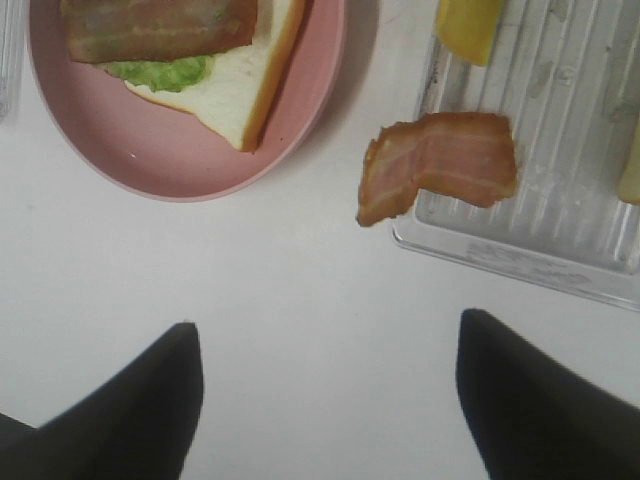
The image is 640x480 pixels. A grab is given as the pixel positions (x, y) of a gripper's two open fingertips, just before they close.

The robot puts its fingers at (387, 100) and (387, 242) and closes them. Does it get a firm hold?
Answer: Yes

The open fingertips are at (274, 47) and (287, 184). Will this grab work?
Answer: No

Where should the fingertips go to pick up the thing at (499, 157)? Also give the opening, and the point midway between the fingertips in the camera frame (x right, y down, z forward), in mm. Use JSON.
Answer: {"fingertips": [[398, 85], [409, 250]], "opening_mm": 74, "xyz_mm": [38, -23, 226]}

